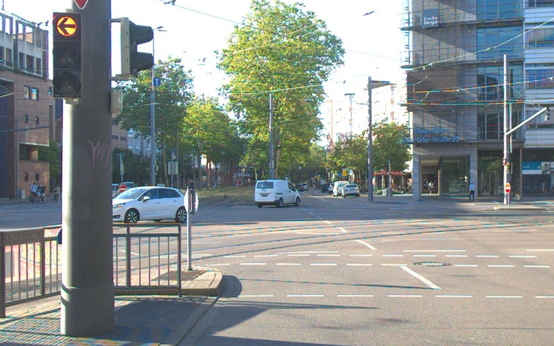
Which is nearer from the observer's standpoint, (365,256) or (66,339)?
(66,339)

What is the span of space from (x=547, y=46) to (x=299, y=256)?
164 ft

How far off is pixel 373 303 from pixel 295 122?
67.4m

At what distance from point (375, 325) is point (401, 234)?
48.2ft

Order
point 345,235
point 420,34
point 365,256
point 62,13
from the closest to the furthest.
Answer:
1. point 62,13
2. point 365,256
3. point 345,235
4. point 420,34

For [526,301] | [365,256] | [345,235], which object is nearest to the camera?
[526,301]

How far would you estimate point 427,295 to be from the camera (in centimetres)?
1018

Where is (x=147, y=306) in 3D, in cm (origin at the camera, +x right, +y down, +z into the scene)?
(-162, 160, 922)

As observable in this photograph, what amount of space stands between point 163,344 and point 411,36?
59054mm

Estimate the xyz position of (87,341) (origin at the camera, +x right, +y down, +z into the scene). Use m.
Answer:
(-1.84, 1.58, 7.22)

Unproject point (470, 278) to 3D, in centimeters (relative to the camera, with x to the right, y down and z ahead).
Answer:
(324, 168, 1181)

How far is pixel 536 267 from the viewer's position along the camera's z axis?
13.2 m

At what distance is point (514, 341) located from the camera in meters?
7.00

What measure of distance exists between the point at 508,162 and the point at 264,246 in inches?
1684

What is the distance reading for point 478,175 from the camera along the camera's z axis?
233ft

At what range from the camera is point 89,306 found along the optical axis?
7.47 m

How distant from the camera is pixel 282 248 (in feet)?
59.9

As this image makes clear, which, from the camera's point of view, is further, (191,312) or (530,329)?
(191,312)

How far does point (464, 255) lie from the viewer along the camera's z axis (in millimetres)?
15563

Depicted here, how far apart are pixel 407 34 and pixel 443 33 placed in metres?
3.22

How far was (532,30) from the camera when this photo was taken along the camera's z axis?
193 feet

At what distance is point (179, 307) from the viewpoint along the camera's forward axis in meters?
9.12

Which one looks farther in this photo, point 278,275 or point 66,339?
point 278,275
